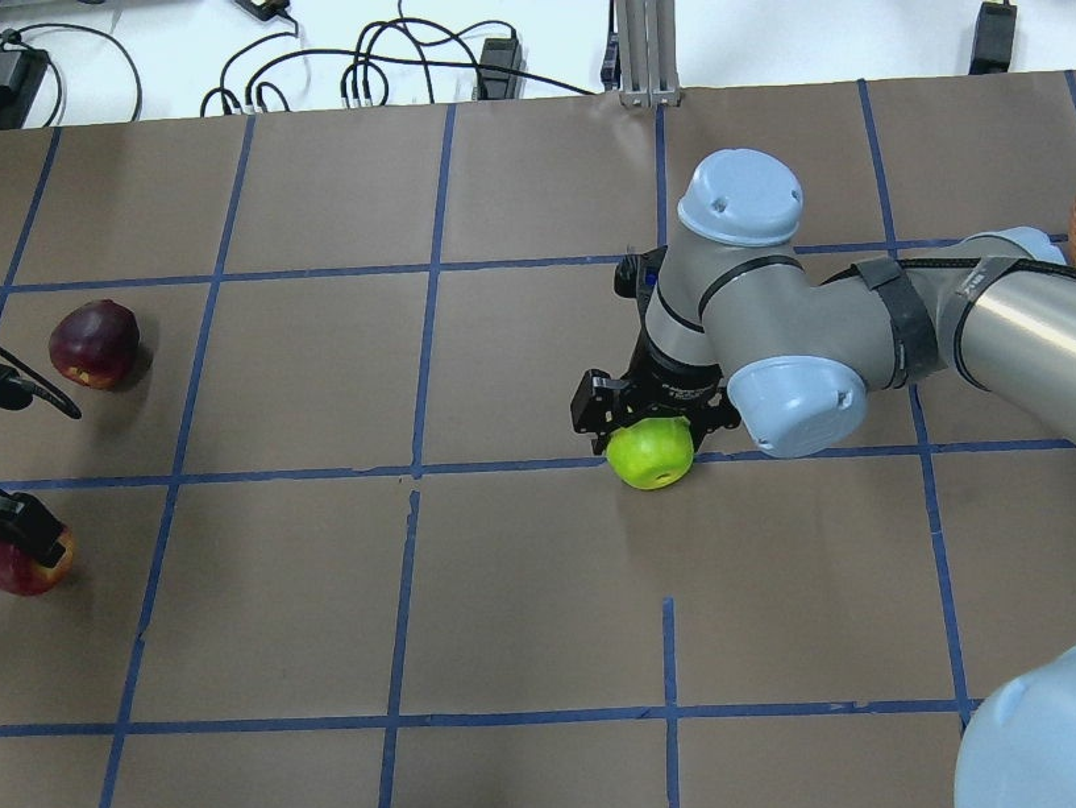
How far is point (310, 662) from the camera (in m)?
0.82
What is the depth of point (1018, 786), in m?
0.25
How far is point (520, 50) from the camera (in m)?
1.22
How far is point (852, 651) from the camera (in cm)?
79.9
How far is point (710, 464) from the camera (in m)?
0.88
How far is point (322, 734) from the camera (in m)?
0.80
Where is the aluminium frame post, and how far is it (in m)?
(645, 29), 0.973 m
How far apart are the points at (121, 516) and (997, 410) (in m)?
0.85
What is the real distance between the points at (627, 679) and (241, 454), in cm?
44.6
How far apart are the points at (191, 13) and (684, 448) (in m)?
1.04
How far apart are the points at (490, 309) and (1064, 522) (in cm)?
60.1
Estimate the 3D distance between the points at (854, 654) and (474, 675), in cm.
33.1
